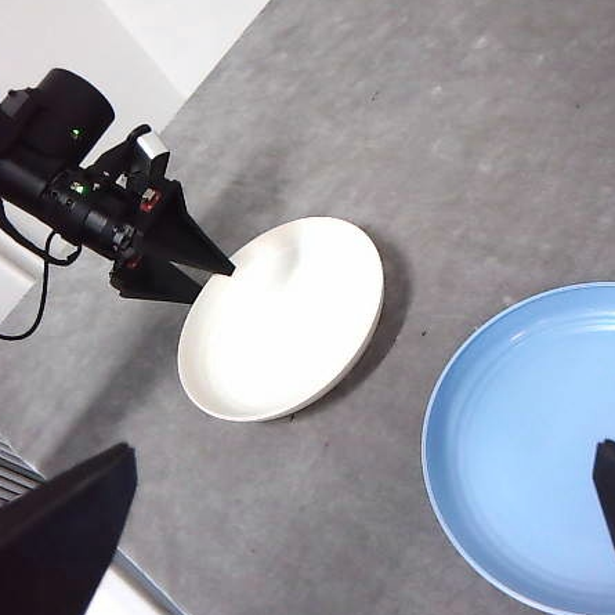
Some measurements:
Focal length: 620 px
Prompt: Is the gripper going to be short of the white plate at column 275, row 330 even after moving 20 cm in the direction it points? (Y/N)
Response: Y

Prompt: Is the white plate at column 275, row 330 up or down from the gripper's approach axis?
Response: To aim directly at the white plate at column 275, row 330, the end effector must shift, in its own frame, down.

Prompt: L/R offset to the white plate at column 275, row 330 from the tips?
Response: With respect to the gripper tips, the lateral displacement of the white plate at column 275, row 330 is 7.7 cm left.

